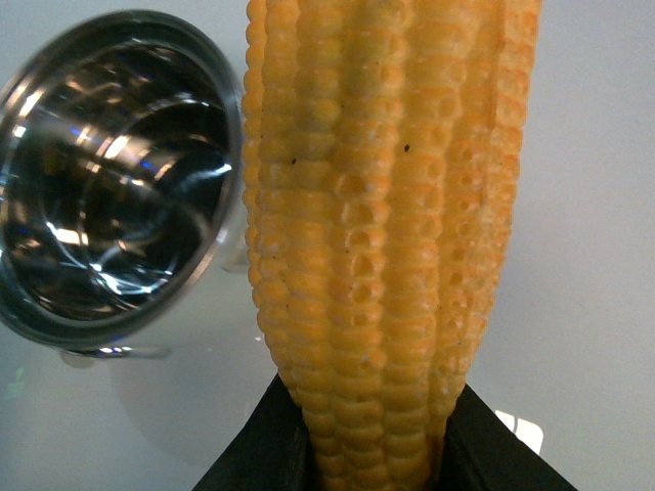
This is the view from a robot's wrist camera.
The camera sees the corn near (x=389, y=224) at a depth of 6.2 cm.
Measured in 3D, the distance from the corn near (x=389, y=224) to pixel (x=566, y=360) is 29.4 cm.
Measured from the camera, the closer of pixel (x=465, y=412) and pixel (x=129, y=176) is pixel (x=465, y=412).
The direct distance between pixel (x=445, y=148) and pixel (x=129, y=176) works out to 38.5 cm.
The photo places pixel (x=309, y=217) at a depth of 6.4 cm.
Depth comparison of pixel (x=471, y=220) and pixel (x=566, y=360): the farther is pixel (x=566, y=360).
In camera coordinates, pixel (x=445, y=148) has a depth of 6.2 cm.
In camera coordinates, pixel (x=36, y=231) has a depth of 33.4 cm.
